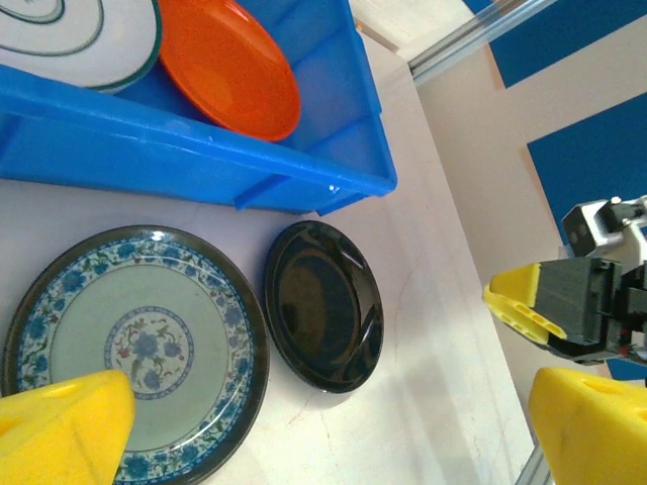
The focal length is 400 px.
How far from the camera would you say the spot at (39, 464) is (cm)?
roughly 6.6cm
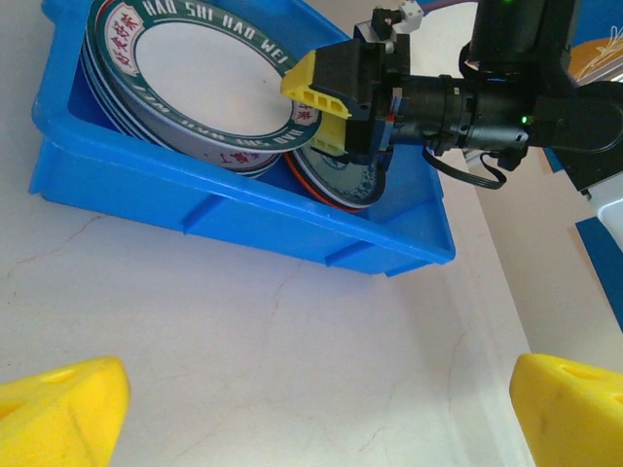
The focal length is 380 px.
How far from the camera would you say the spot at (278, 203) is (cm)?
roughly 24.8cm
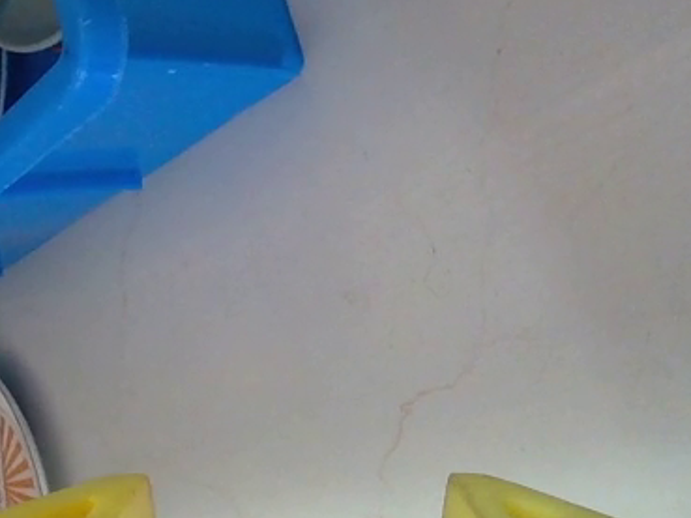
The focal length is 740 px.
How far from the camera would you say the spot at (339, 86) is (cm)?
roughly 24.9cm
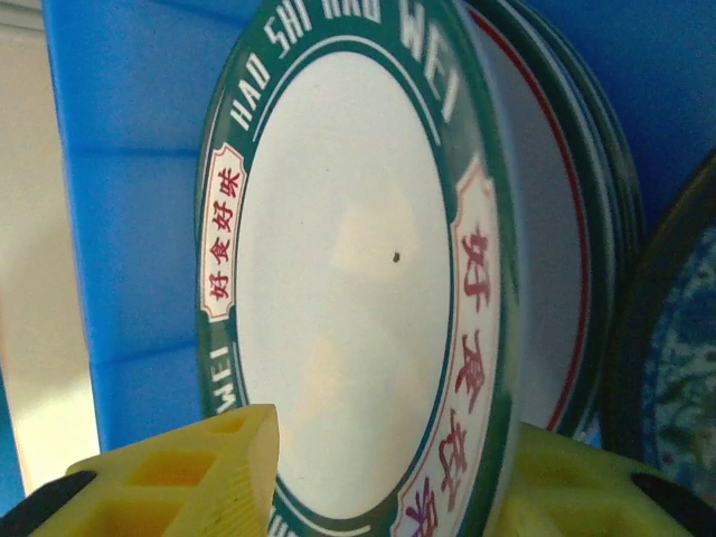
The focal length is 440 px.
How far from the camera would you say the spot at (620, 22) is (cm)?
roughly 10.1cm
